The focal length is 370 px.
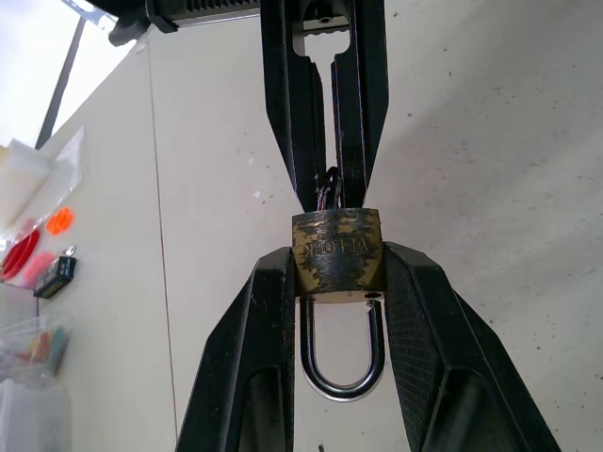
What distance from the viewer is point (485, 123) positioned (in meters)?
0.181

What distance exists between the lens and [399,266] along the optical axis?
0.265 ft

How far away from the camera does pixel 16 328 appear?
0.341 metres

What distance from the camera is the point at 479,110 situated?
18.6 cm

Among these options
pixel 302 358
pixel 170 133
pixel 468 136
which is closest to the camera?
pixel 302 358

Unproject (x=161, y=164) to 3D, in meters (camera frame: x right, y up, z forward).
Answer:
(-0.135, 0.060, 0.362)

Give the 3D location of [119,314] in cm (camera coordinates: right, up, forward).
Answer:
(-14.7, -7.1, 30.0)

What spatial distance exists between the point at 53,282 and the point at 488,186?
0.392 metres

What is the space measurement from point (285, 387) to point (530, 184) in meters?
0.146

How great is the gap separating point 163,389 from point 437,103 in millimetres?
239

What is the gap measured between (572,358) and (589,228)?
0.162 ft

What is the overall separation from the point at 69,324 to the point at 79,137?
12.52 inches

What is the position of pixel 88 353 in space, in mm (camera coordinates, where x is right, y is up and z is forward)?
(-174, -104, 301)

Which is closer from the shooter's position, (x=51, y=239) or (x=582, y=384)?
(x=582, y=384)

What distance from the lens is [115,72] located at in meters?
0.583

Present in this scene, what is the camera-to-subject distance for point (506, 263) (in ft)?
0.499

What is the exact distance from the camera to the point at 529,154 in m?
0.164

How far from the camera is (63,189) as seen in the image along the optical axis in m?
0.483

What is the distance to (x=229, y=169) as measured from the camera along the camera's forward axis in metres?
0.291

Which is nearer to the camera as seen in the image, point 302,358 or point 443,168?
point 302,358

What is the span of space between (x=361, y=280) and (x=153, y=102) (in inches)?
16.93

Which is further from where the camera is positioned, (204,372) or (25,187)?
(25,187)

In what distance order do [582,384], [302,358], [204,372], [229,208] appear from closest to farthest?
[204,372]
[302,358]
[582,384]
[229,208]
